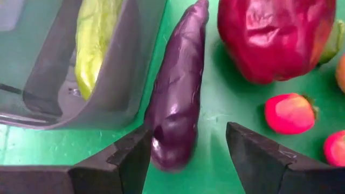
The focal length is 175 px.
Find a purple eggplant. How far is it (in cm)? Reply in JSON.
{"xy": [178, 97], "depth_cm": 11.7}
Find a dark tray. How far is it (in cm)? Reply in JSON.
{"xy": [116, 81], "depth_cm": 10.1}
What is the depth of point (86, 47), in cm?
13.1
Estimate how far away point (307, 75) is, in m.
0.156
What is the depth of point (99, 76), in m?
0.081
